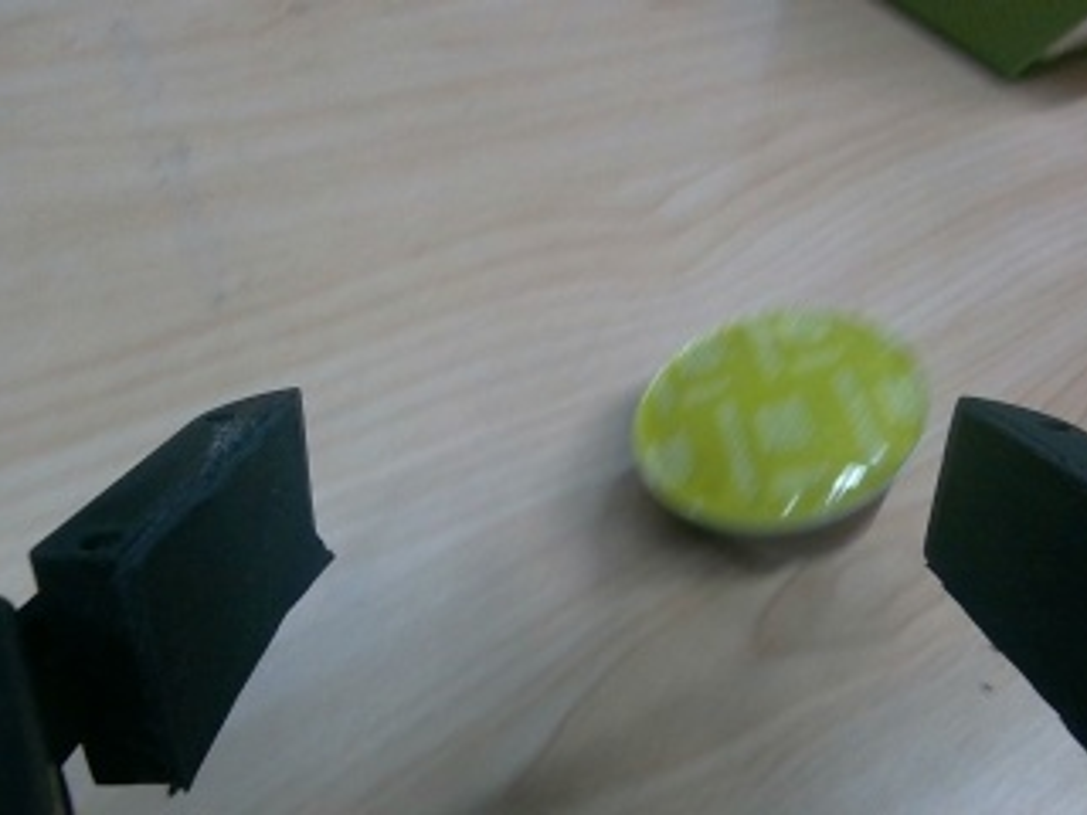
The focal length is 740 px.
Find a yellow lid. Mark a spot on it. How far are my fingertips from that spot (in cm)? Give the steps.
Where the fingertips would meet: pixel (616, 457), depth ~ 11.4 cm
Yellow lid: pixel (779, 415), depth ~ 13.8 cm
Ahead = object depth - fingertip depth = 13.8 - 11.4 = 2.4 cm
Right of the fingertips ~ 3.3 cm
Down from the fingertips ~ -0.6 cm
Total distance = sqrt(ahead**2 + right**2 + down**2) = sqrt(2.4**2 + 3.3**2 + (-0.6)**2) = 4.1 cm
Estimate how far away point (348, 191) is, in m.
0.22
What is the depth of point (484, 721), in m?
0.14
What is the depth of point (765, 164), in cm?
23.7
